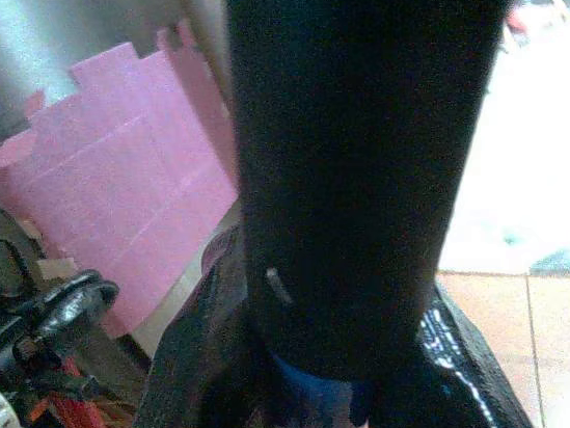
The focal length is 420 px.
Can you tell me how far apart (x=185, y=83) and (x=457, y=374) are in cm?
92.9

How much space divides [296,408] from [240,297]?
0.068 ft

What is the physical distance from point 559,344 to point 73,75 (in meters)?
1.13

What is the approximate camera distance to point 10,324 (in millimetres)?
267

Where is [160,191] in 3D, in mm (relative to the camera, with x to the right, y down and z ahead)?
(-238, -43, 808)

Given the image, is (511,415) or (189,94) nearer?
(511,415)

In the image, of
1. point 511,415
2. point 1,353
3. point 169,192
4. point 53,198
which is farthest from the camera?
point 169,192

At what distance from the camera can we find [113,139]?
73.2 cm

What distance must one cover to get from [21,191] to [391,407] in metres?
0.67

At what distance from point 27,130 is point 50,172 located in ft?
0.22

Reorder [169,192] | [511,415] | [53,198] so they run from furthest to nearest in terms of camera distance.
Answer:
[169,192], [53,198], [511,415]

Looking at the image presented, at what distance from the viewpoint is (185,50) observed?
921mm

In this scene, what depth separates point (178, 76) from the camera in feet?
2.92

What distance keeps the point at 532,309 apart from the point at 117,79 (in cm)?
107.4

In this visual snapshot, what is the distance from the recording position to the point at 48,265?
0.63 metres

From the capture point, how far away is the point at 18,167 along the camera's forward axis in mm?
599

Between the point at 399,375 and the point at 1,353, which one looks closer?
the point at 399,375

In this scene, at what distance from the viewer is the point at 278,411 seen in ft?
0.23

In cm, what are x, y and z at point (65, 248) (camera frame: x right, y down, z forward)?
(-33.5, 5.3, 64.2)

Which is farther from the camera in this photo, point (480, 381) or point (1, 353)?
point (1, 353)

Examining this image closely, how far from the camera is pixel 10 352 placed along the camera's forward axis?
0.841ft

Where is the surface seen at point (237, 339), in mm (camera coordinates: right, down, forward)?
(-7, 18, 60)

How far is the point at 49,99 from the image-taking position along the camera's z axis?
0.65 meters
